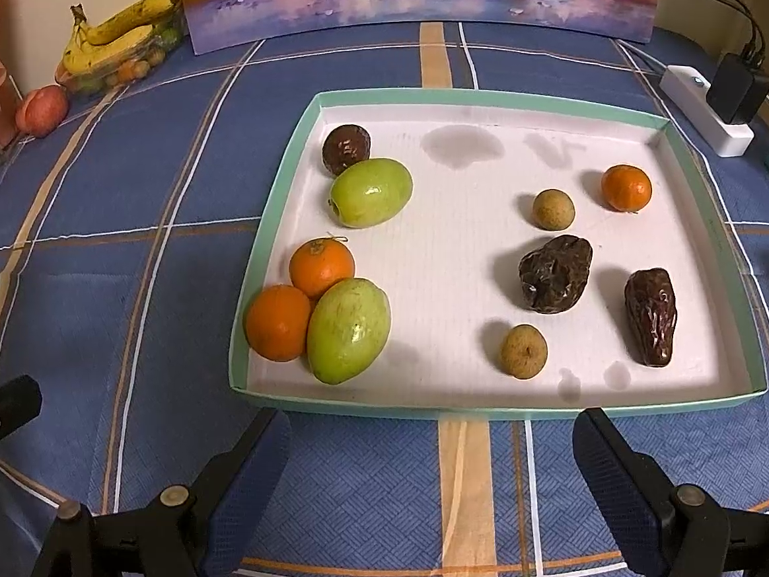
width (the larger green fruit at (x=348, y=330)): 5 cm.
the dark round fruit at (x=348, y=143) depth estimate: 24 cm.
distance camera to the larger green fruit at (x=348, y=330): 18 cm.
